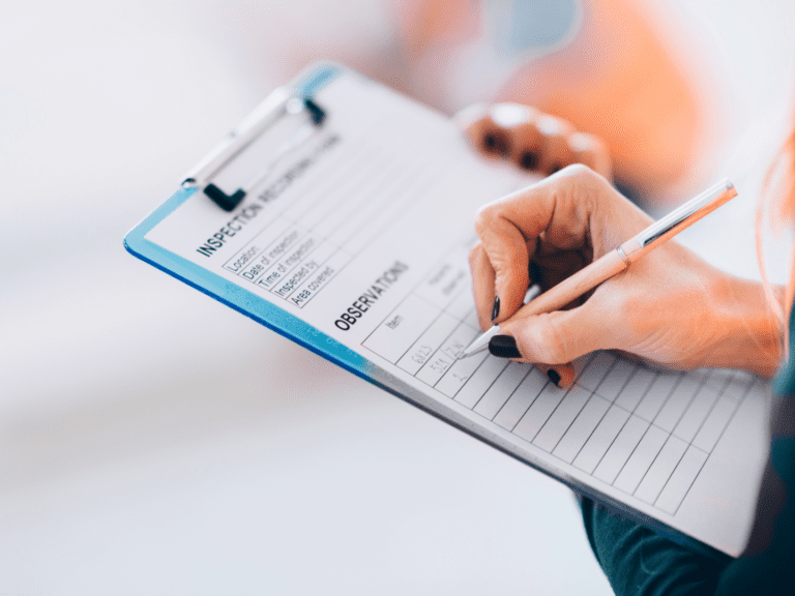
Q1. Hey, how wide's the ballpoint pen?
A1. 0.9 centimeters

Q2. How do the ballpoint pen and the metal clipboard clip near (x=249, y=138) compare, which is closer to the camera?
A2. The ballpoint pen

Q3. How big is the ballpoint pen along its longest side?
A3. 12.8 centimeters

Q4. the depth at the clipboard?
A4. 30.2 centimeters

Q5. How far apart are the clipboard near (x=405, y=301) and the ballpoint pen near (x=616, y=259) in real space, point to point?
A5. 9.0 centimeters

